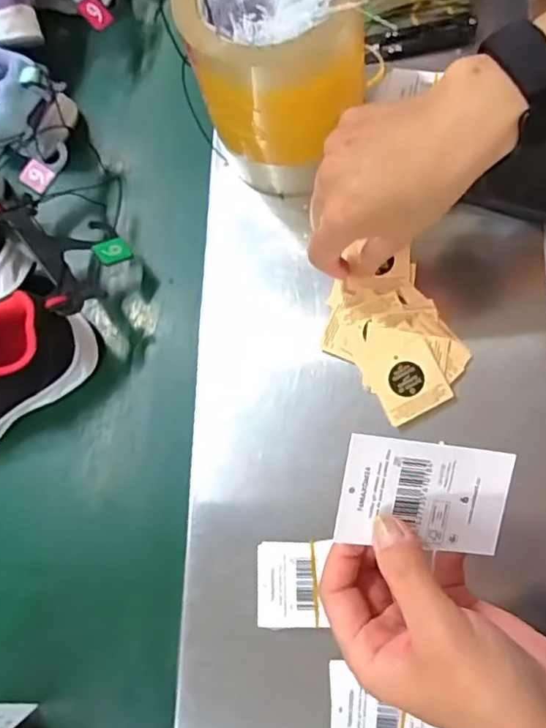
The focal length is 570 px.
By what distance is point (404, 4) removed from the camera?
0.464m

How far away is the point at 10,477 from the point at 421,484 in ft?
1.097

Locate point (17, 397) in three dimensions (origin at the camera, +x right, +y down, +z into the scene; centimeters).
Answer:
(-17.3, 2.8, 42.0)

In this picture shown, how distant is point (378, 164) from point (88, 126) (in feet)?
1.025

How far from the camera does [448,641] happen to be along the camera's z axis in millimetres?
202

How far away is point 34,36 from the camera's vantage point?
519 mm

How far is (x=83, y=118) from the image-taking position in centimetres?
52.7

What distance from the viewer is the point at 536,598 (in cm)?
39.0

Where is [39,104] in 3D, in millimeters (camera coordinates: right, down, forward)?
(-161, -179, 455)

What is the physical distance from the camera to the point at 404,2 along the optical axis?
0.462 m

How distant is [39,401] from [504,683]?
1.177 ft

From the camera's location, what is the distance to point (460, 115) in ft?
0.940

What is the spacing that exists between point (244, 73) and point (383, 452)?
22.7 cm

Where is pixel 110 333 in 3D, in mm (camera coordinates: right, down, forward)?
(-120, -19, 460)

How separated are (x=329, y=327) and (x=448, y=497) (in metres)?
0.170

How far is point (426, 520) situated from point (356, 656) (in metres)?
0.065

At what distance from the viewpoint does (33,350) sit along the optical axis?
407mm

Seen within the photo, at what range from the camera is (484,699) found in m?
0.190
